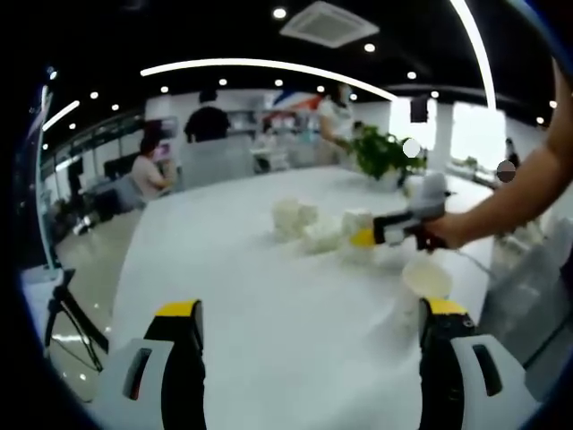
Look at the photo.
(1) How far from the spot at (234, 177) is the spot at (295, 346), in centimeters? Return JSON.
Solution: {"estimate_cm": 106.0}
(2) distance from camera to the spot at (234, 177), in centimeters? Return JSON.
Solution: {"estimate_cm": 108.8}
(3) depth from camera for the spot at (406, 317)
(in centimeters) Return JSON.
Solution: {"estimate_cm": 19.9}
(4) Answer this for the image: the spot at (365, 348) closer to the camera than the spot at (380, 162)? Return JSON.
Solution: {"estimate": true}
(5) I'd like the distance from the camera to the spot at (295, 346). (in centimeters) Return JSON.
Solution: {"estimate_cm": 21.6}
